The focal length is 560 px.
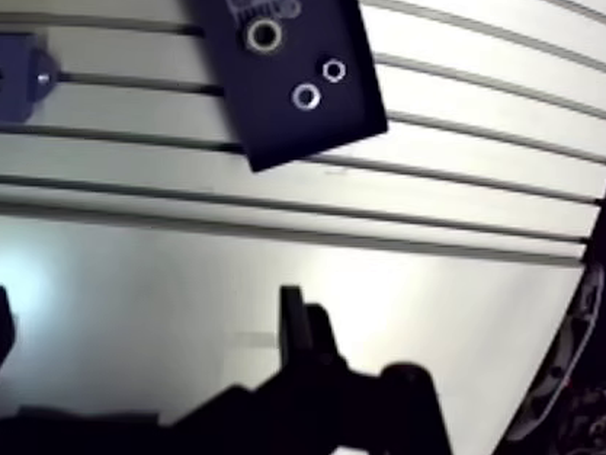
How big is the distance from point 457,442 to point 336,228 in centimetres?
38.1

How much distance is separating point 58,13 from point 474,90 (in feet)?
1.25

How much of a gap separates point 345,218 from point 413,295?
118 millimetres

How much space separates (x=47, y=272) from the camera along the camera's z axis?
49.5cm

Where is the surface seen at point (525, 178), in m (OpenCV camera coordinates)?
(0.237, -0.052, 0.557)

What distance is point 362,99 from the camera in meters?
0.48

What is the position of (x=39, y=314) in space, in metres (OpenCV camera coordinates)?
(-0.264, 0.088, 0.513)

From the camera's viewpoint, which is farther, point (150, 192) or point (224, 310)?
point (224, 310)

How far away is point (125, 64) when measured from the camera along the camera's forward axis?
0.44 metres

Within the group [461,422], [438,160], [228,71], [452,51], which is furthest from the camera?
[461,422]

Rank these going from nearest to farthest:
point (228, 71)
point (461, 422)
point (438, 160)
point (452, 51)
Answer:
point (228, 71) < point (452, 51) < point (438, 160) < point (461, 422)

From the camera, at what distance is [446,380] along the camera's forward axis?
0.65 meters

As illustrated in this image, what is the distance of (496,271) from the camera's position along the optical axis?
590 mm

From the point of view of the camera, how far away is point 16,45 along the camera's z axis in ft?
1.28

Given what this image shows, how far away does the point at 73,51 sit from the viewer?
425mm

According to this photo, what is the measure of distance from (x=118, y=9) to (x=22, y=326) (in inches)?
13.01

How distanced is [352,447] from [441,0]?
0.44 m

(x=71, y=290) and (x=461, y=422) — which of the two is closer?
(x=71, y=290)

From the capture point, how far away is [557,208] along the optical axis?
0.58m

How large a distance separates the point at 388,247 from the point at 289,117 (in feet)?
0.56

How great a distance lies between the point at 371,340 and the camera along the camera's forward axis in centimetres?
59.6

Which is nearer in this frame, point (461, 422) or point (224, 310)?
point (224, 310)

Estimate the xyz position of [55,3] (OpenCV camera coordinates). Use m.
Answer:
(-0.201, -0.188, 0.403)
